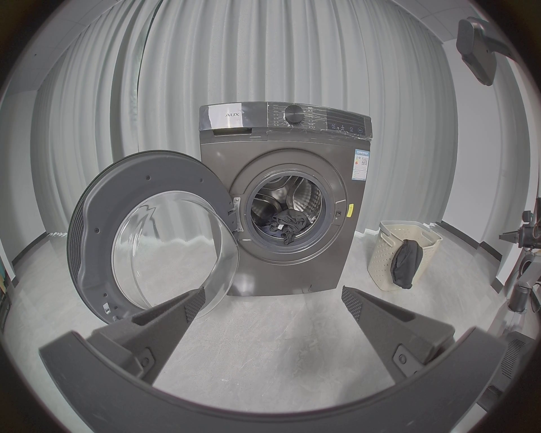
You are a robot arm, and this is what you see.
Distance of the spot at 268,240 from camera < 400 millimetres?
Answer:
no
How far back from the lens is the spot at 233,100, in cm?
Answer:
Roughly 80 centimetres from the viewpoint.
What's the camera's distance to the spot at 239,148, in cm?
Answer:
43 centimetres.
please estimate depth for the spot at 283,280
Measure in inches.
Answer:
About 26 inches from the camera.
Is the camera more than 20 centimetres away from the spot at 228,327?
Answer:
yes
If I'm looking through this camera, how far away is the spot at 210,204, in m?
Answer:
I'd estimate 0.38 metres.
